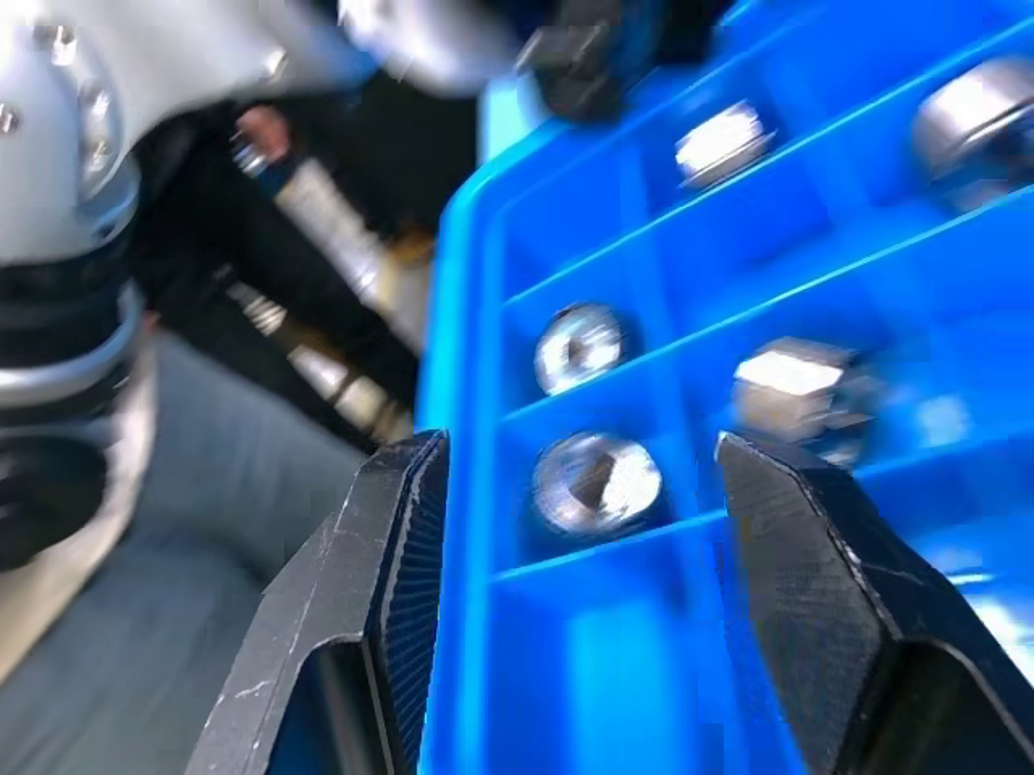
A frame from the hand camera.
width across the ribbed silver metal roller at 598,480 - 3.6 centimeters
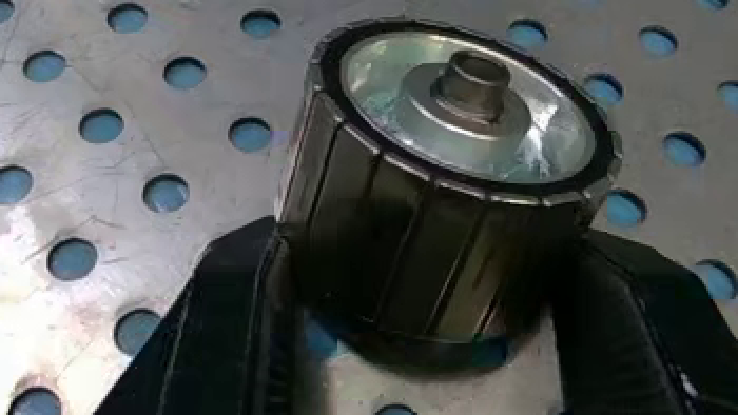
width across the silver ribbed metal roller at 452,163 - 3.1 centimeters
